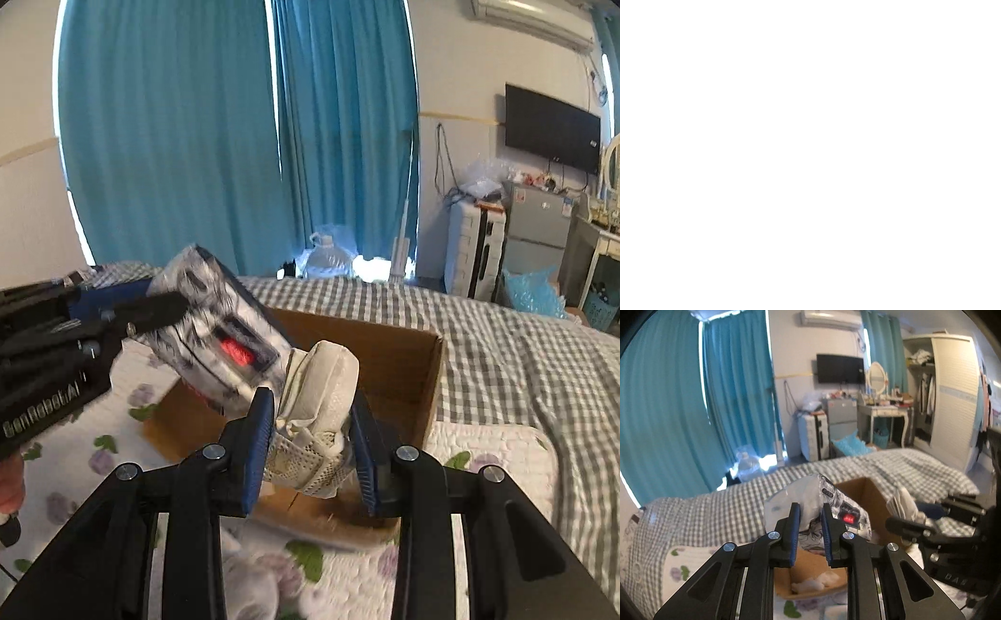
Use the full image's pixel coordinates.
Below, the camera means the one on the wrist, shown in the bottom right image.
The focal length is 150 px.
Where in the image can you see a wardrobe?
(953, 393)

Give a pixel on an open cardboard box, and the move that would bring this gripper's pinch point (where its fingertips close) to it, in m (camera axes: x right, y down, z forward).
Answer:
[867, 493], offset (0.131, 0.017, 0.179)

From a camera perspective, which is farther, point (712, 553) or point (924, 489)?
point (924, 489)

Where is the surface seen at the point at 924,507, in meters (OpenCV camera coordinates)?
(0.137, 0.044, 0.130)

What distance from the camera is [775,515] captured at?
0.407 feet

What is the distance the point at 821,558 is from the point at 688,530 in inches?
15.90

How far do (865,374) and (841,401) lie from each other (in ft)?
2.500

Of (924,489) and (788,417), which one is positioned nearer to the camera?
(924,489)

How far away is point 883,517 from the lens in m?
0.254

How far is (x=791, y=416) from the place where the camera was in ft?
6.136

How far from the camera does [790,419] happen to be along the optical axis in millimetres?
1886

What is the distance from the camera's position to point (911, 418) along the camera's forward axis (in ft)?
5.859

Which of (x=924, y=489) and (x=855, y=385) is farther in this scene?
(x=855, y=385)

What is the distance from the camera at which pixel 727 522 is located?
34.9cm

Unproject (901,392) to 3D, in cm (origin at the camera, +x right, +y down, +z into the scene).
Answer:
(159.6, -134.1, 191.7)

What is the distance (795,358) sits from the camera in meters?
1.489

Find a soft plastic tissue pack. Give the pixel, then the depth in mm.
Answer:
(822, 500), 114 mm

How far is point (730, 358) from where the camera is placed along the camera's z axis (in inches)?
50.92

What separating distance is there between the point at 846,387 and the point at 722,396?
5.543ft

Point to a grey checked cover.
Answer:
(727, 507)

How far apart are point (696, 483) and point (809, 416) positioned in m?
1.365
